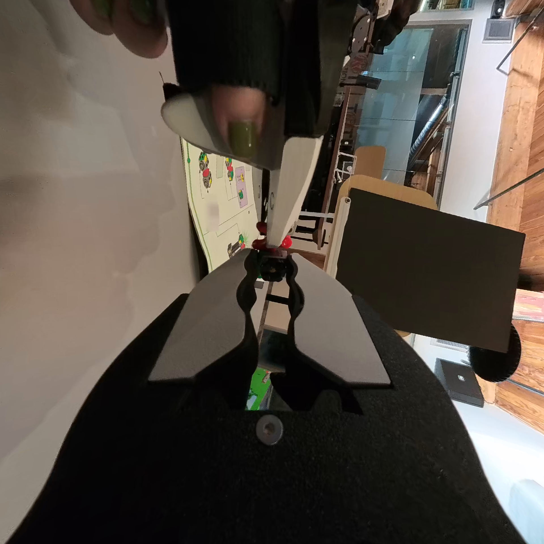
(1) What's the range from the camera to the black wheel @ (273, 269)?
Solution: 0.13m
(2) What's the camera's distance to the point at (335, 169)?
Solution: 1.78m
(3) In this photo, does the point at (130, 329) lie less than 0.28m from the point the shot was taken from?
Solution: yes
(4) For this image, determine the depth of the point at (449, 386).
Solution: 3.00m
(5) From the camera, how far is the point at (496, 187)?
Solution: 3.44m
